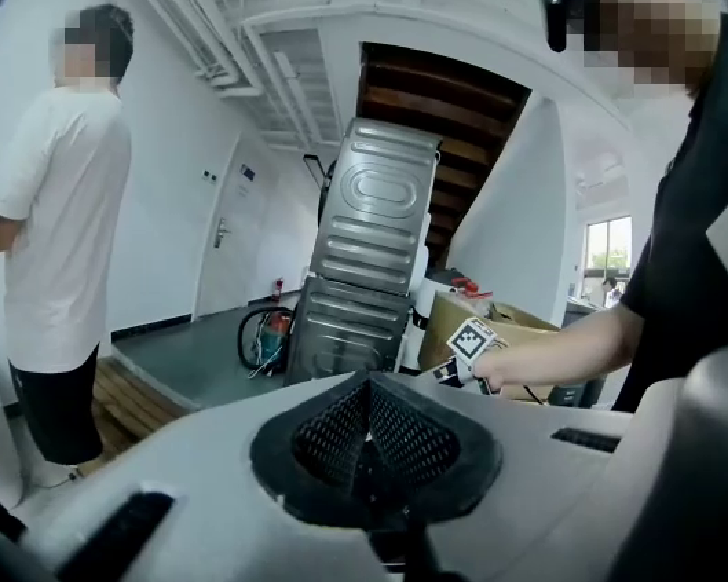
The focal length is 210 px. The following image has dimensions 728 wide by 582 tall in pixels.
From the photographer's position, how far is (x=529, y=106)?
105.1 centimetres

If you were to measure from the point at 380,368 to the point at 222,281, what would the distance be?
2.23 meters

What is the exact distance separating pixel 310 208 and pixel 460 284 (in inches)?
156.49

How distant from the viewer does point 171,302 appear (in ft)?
5.08

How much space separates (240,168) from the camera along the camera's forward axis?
6.382 feet

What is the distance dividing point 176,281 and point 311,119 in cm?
208.0

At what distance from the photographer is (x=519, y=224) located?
4.176ft

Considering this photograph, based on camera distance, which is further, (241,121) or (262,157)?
(262,157)

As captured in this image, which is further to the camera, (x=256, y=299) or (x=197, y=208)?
(x=256, y=299)

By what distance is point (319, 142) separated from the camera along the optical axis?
210.8cm

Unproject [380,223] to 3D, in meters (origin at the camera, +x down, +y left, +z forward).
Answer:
(-0.311, -0.076, 0.925)

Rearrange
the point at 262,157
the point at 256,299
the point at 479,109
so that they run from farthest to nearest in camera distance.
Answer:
1. the point at 256,299
2. the point at 262,157
3. the point at 479,109

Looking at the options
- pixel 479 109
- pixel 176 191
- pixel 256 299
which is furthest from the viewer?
pixel 256 299

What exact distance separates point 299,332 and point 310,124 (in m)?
2.12

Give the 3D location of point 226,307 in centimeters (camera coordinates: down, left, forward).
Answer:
(24.3, 177.0, 242.4)

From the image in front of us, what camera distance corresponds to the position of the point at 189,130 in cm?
112.6

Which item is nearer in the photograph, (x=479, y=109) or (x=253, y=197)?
(x=479, y=109)

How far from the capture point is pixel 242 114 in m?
1.61

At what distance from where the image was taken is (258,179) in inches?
91.86

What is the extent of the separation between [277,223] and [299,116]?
1797mm

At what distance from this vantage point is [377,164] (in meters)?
0.89

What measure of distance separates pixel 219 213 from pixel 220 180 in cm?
35.3

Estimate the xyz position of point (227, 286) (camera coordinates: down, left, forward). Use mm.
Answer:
(-24, 1718, 2372)
